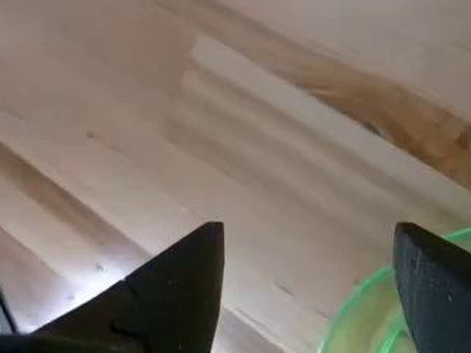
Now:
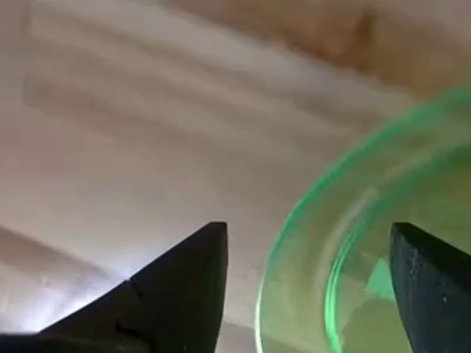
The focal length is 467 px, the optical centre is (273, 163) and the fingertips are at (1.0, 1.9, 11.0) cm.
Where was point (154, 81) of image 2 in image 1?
[271, 141]
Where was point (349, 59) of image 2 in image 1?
[444, 163]
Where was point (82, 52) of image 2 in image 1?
[219, 106]
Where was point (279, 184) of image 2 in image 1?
[363, 249]
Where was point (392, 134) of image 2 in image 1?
out of view
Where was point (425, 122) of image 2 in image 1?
out of view
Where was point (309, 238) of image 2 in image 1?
[378, 300]
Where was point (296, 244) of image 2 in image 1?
[366, 302]
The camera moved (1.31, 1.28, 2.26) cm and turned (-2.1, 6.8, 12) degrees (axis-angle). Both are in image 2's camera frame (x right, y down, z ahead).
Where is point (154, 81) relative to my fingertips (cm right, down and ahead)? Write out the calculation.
Same point in image 1: (271, 141)
Lens distortion: small
Corrected for the turn = (271, 141) rotated by (2.1, -6.8, -12) degrees = (209, 130)
Parallax in x = 209 - 154 = 55 px
Pixels from centre = 209 - 273 = -64 px
Depth = (focal length * move right - pixels from centre * move ahead) / parallax = (467 * 1.31 - (-64) * 2.26) / 55 = (611.77 - (-144.64)) / 55 = 756.41 / 55 = 13.8 cm
Right of the camera = (x - centre x) * depth / focal length = (154 - 273) * 13.8 / 467 = -3.5 cm
Down from the camera = (y - centre y) * depth / focal length = (81 - 163) * 13.8 / 467 = -2.4 cm
Offset = (right, down, depth) - fingertips = (-3.5, -2.4, 13.8) - (1.0, 1.9, 11.0) = (-4.5, -4.3, 2.8) cm
Between the fingers? no
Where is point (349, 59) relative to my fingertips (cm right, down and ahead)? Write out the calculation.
Same point in image 1: (444, 163)
Lens distortion: small
Corrected for the turn = (444, 163) rotated by (2.1, -6.8, -12) degrees = (379, 118)
Parallax in y = 118 - 59 = 59 px
Pixels from centre = 118 - 163 = -45 px
Depth = (focal length * move down - pixels from centre * move ahead) / parallax = (467 * 1.28 - (-45) * 2.26) / 59 = (597.76 - (-101.7)) / 59 = 699.46 / 59 = 11.9 cm
Right of the camera = (x - centre x) * depth / focal length = (349 - 273) * 11.9 / 467 = 1.9 cm
Down from the camera = (y - centre y) * depth / focal length = (59 - 163) * 11.9 / 467 = -2.7 cm
Offset = (right, down, depth) - fingertips = (1.9, -2.7, 11.9) - (1.0, 1.9, 11.0) = (0.9, -4.6, 0.9) cm
Between the fingers? no
